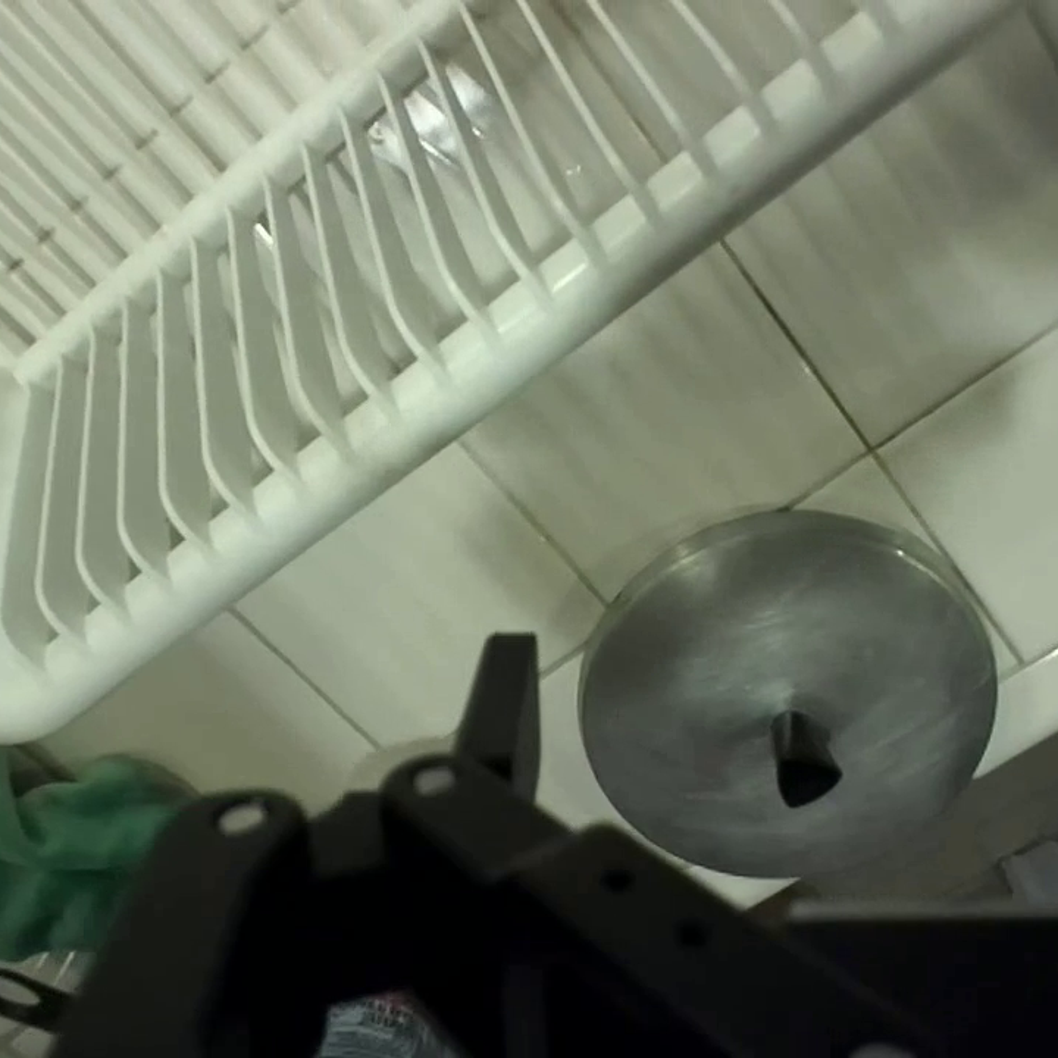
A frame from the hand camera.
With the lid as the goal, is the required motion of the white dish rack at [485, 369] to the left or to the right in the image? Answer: right
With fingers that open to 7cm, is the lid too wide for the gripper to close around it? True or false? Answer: true
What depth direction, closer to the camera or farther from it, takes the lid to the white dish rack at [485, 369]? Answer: closer
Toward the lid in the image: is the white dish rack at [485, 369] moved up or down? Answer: down
